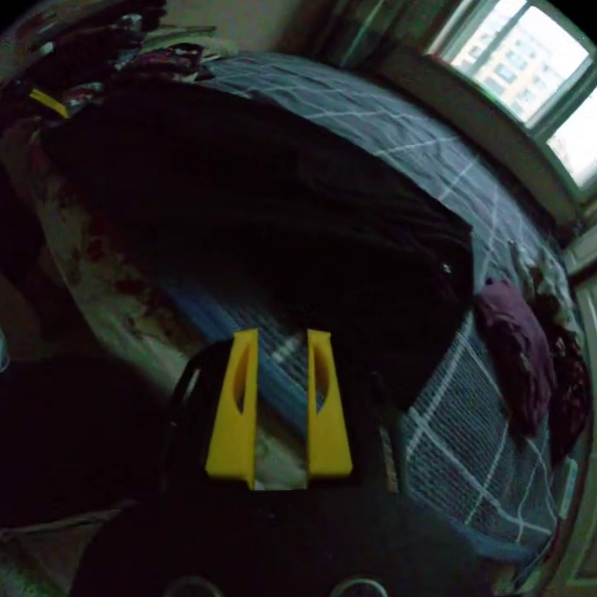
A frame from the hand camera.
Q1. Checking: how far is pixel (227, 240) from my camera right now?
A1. 31.3 cm.

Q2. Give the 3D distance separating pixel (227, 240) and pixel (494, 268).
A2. 74.3 cm.

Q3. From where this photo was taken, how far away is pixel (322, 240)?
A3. 35.5 cm.

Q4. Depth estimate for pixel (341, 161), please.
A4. 49.9 cm.

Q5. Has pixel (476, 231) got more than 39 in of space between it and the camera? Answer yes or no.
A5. No.

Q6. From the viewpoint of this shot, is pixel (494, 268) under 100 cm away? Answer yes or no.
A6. Yes.

